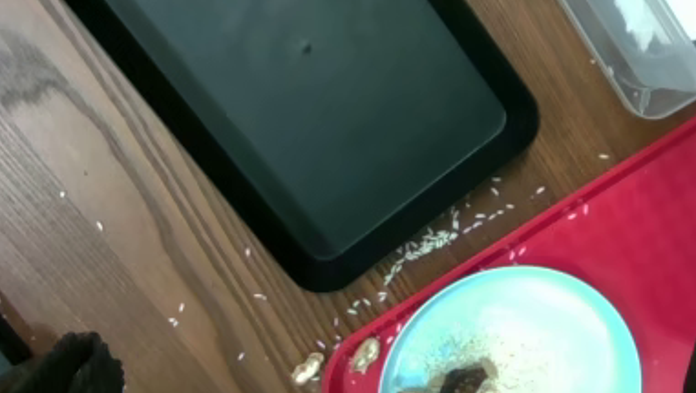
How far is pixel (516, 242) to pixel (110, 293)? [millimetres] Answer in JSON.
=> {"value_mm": 278}
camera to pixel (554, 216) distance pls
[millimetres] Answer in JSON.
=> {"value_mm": 407}
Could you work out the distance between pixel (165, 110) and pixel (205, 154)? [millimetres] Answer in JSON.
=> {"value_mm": 38}
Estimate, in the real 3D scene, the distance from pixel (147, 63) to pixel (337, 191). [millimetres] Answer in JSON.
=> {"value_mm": 148}
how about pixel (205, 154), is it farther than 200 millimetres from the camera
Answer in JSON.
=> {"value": true}
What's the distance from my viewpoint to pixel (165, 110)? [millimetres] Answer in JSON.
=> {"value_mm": 396}
